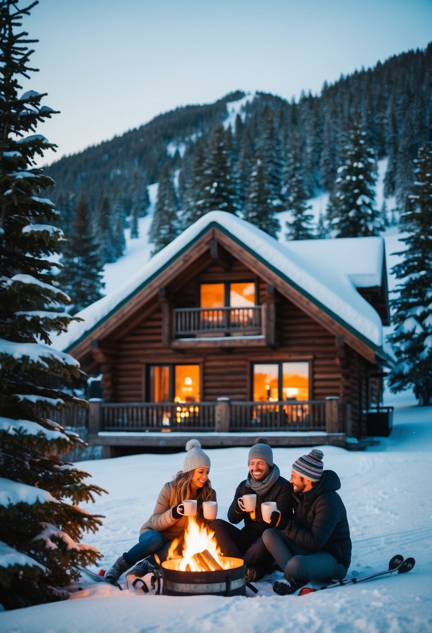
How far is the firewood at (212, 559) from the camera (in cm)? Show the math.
Opposite edges: (204, 550), (220, 570)
Physical size ≈ 20.9 cm
Size in the image = sqrt((220 - 204)^2 + (570 - 550)^2) = 26 px
Focal length ≈ 680 px
Depth = focal length * physical size / size in the image = 680 * 20.9 / 26 = 546.6 cm
